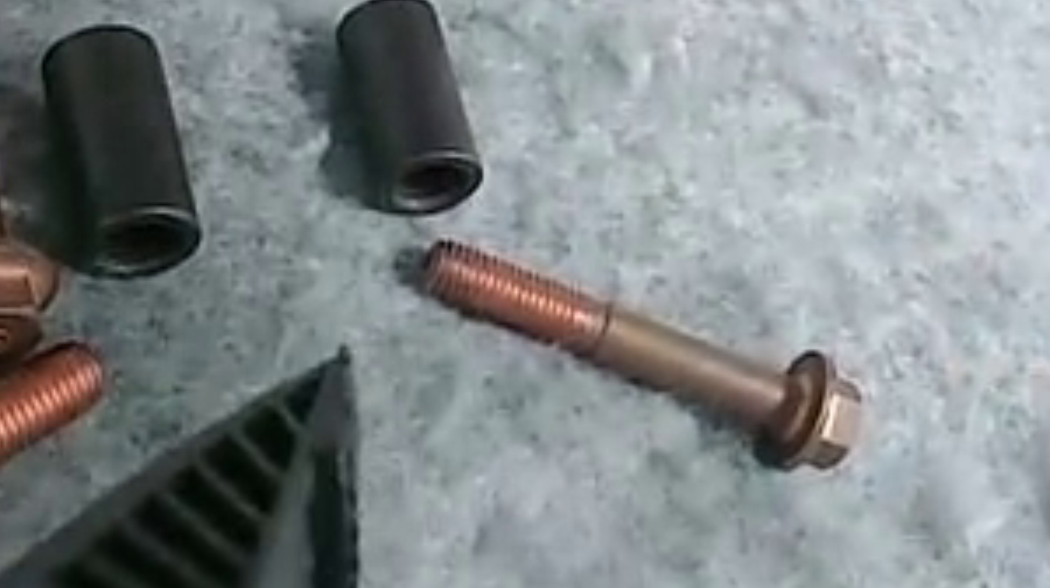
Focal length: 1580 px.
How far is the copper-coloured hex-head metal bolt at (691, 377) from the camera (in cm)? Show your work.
Real size ≈ 7.2 cm
Opposite edges: (438, 300), (860, 428)
Apparent size = √((860 − 438)² + (428 − 300)²) = 441 px
Distance = focal length × real size / apparent size = 1580 × 7.2 / 441 = 25.8 cm
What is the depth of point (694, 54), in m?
0.320
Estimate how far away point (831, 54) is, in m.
0.343
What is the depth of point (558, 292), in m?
0.253
